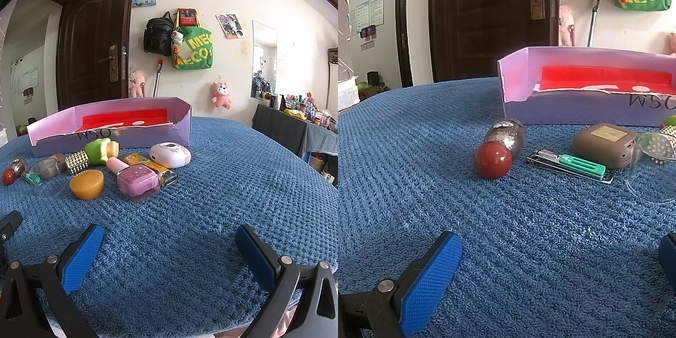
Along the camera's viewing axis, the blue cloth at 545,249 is one hundred twelve millimetres out.
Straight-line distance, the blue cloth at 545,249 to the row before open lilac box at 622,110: one hundred seventy-two millimetres.
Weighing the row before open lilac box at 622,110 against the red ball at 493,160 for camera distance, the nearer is the red ball.
